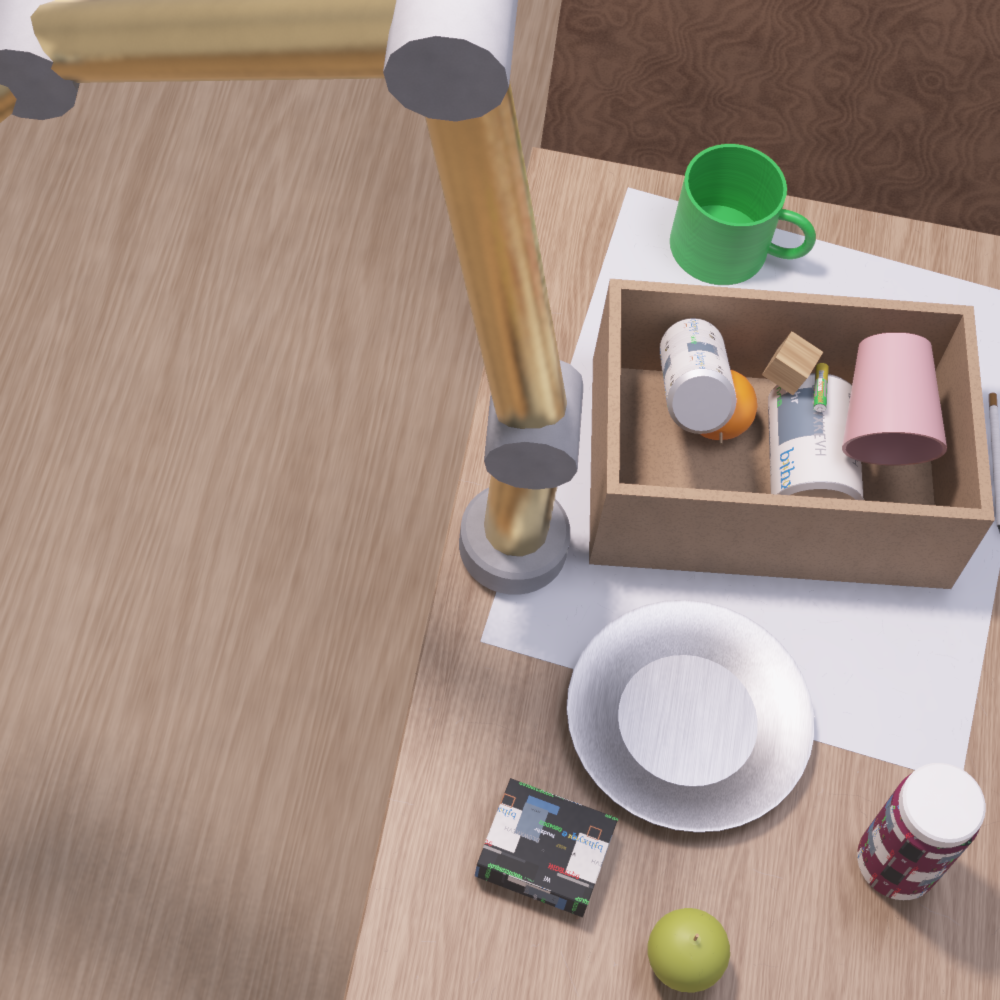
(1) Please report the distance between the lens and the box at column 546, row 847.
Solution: I'd estimate 1.43 m.
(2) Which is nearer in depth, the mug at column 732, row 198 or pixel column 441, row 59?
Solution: Pixel column 441, row 59 is closer to the camera.
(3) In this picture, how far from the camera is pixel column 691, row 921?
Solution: Pixel column 691, row 921 sits about 1.39 m away.
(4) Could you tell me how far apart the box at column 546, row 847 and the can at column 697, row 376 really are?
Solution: 0.37 m
